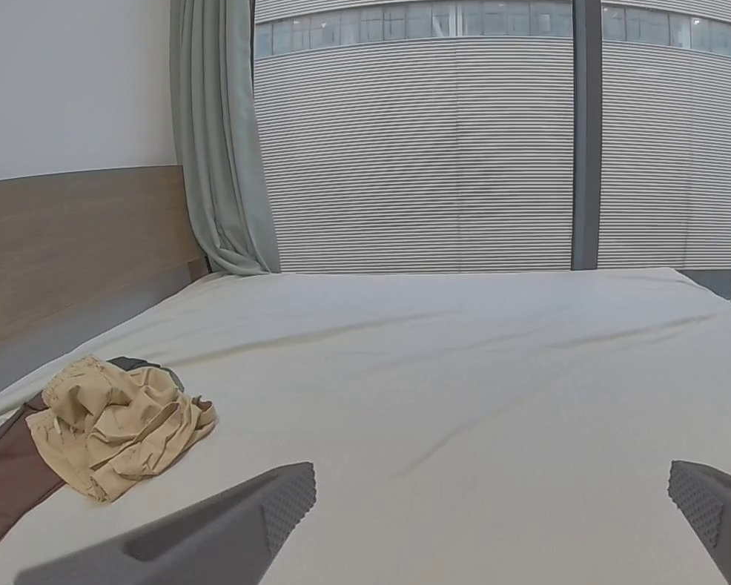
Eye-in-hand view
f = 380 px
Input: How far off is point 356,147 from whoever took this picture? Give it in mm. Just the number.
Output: 1528
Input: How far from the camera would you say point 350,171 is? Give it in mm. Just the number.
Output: 1562
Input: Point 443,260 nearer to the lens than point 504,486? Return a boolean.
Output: false
